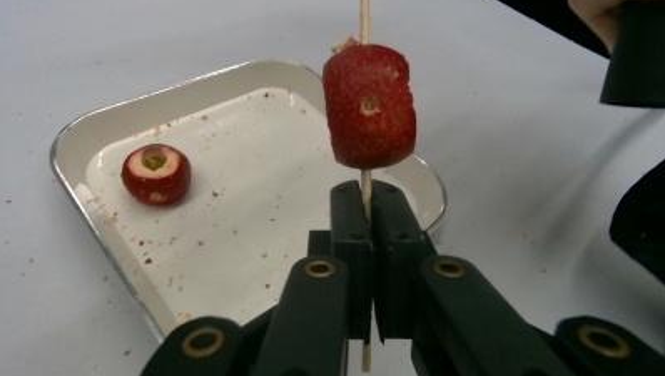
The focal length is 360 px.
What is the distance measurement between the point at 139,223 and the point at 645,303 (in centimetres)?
25.8

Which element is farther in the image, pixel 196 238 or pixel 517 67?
pixel 517 67

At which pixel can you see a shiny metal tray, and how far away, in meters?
(79, 144), 0.170 meters

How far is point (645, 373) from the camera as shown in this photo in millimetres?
50

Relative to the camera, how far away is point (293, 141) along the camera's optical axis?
212mm

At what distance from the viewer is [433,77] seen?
0.30 metres

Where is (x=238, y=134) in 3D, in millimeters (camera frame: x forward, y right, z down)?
(207, -54, -31)

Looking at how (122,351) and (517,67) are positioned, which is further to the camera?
(517,67)

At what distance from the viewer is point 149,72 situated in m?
0.23

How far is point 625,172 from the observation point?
0.26 m

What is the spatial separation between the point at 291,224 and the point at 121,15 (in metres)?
0.22

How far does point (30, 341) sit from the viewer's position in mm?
126

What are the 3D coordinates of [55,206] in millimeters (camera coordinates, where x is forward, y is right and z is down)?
(160, -126, 8)

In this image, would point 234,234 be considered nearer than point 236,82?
Yes

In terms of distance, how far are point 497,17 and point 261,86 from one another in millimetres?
313

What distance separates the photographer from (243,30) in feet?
0.93

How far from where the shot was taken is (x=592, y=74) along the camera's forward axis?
1.175ft

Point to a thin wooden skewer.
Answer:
(365,17)

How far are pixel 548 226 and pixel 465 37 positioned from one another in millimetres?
221
